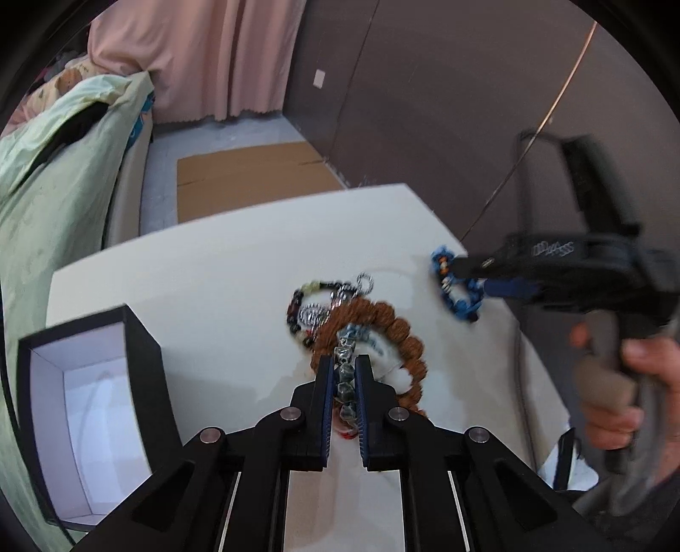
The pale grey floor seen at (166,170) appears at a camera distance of 0.878 meters.
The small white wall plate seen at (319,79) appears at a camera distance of 0.930 meters.
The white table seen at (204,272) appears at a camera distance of 0.189 meters.
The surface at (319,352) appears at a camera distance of 0.159 meters.
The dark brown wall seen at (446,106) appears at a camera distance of 0.523 meters.
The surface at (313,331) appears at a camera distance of 0.183 meters.
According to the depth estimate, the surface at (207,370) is 0.152 meters from the camera.
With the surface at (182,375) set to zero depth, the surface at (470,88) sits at 0.295 meters.
